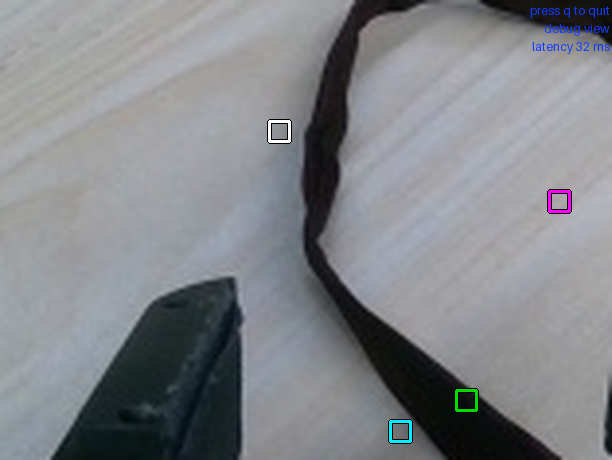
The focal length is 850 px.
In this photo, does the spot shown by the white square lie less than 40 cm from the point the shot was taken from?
yes
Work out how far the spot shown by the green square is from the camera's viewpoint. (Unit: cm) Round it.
Roughly 14 cm from the viewpoint.
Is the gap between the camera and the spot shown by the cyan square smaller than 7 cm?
no
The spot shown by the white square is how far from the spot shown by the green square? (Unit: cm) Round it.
6 cm or so.
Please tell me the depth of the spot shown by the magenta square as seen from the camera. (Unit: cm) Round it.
The camera is 16 cm from the spot shown by the magenta square.
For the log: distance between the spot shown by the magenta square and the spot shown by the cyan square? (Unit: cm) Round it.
Around 5 cm, point to point.
